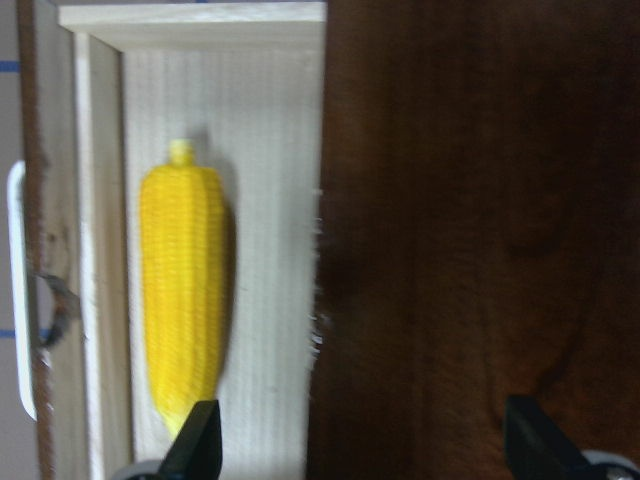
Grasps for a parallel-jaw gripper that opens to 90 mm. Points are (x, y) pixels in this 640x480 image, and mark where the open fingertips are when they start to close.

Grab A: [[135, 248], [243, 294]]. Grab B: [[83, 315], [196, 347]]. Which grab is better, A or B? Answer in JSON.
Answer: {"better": "A", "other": "finger_hits_object"}

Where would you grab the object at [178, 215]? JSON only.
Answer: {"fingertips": [[135, 284], [245, 283]]}

